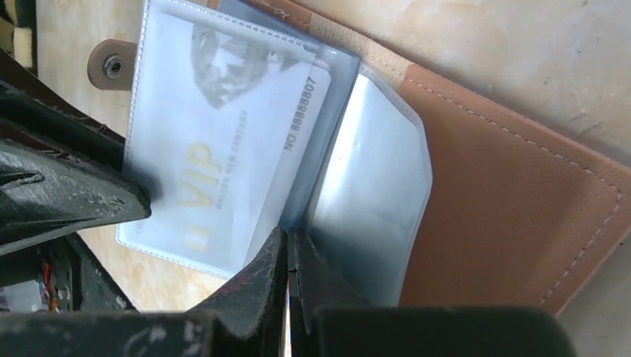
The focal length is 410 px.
From where this photo was taken, how far away is the spot at pixel <288, 157>?
13.5 cm

Depth estimate for the spot at pixel <367, 146>, please.
12.1 cm

Can you measure the spot at pixel <46, 304> to the spot at pixel <367, 146>?
46.9 cm

If you measured from the camera, how much farther would the spot at pixel <46, 304> be than the spot at pixel <494, 136>?
33.9 cm

Which is nearer to us in this shot, the spot at pixel <96, 37> or the spot at pixel <1, 319>?
The spot at pixel <1, 319>

